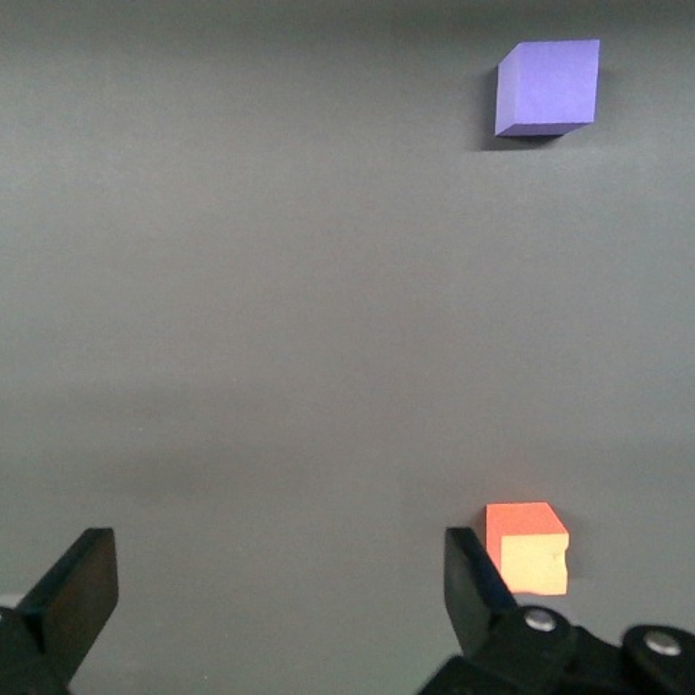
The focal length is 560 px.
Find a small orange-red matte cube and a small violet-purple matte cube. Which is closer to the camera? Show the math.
Small orange-red matte cube: at (526, 546), depth ≈ 51.0 cm
Small violet-purple matte cube: at (548, 86), depth ≈ 43.0 cm
Compare the depths: 43.0 < 51.0
Closer to the camera: small violet-purple matte cube
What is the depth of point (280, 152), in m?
0.51
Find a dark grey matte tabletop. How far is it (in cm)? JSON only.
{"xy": [201, 290], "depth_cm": 54.1}
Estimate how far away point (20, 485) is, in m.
0.60
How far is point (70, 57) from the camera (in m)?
0.51
